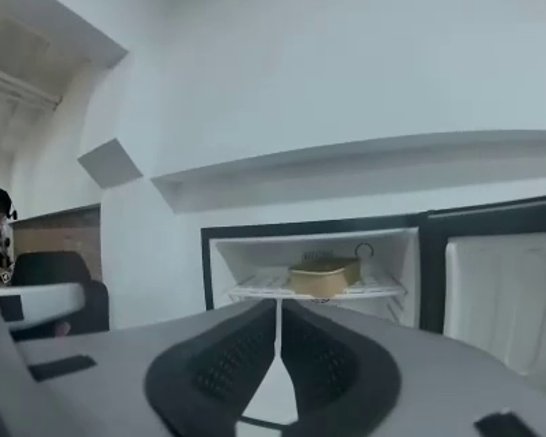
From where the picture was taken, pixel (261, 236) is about 38.3 centimeters away.
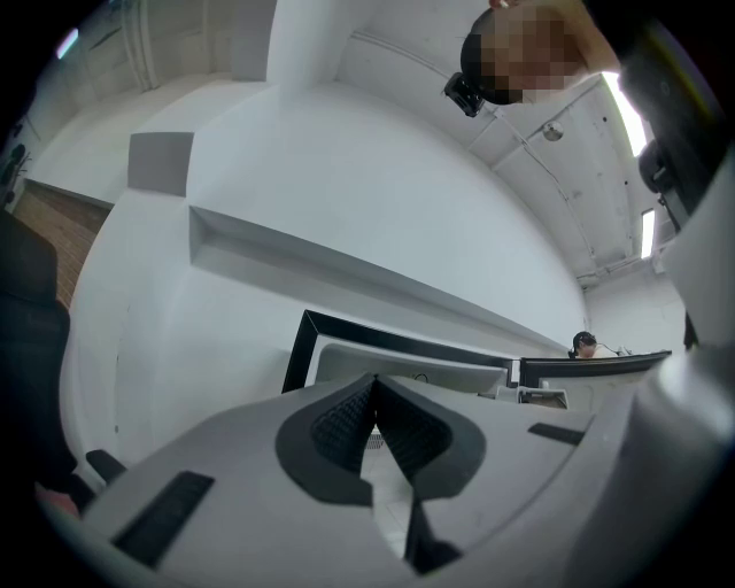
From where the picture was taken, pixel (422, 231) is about 69.4 centimeters away.
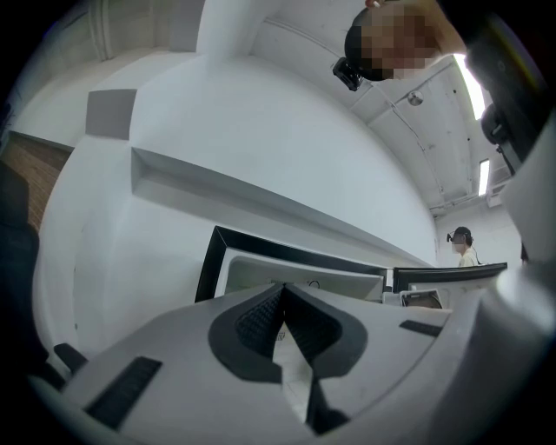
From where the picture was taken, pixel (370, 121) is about 129.1 centimeters away.
